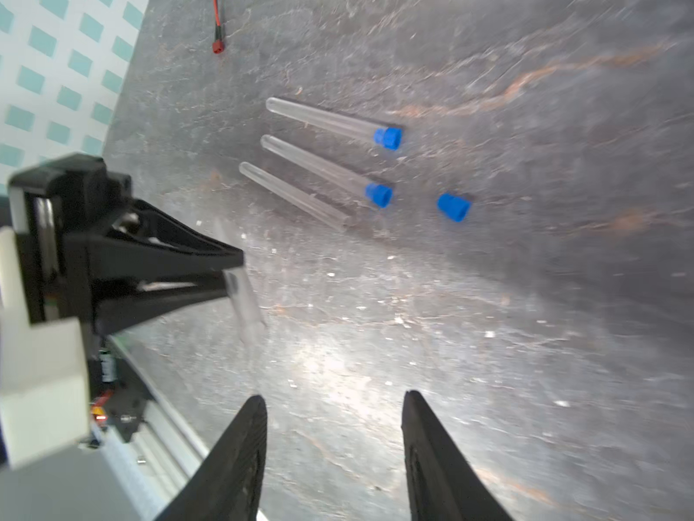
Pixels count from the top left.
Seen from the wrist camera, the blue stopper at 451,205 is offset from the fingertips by 9 centimetres to the right.
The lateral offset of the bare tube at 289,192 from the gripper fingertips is 4 centimetres to the left.
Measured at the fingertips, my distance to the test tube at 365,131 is 23 centimetres.
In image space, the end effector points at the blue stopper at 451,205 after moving up.
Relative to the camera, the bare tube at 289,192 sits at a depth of 30 centimetres.
